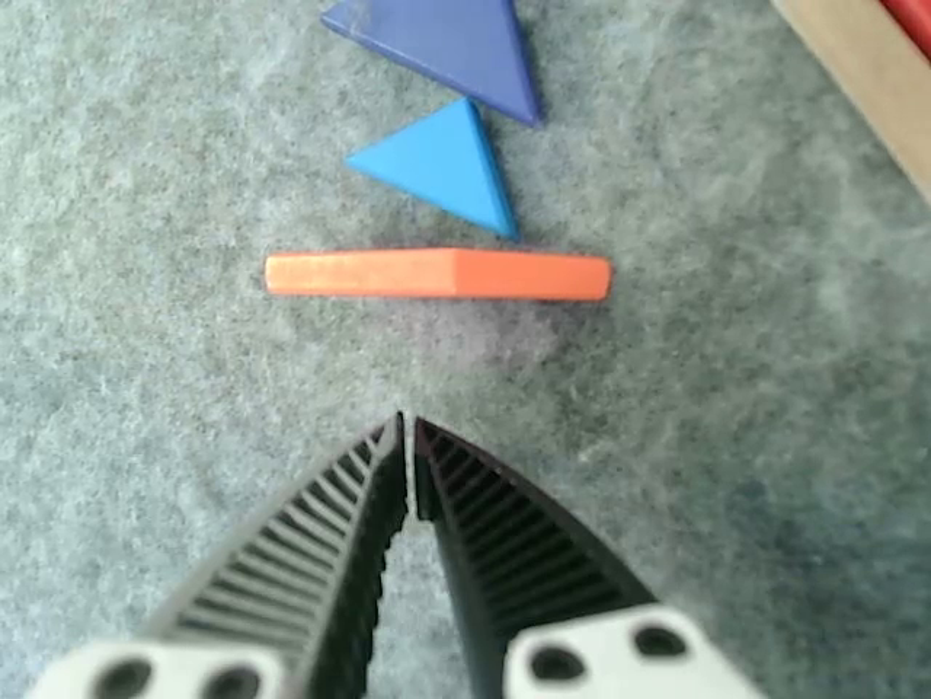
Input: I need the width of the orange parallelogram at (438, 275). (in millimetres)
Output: 10 mm
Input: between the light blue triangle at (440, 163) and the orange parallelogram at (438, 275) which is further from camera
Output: the light blue triangle
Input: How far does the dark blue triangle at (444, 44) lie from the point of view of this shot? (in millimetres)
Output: 166 mm
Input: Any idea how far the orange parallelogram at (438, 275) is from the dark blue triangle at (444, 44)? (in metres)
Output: 0.069 m
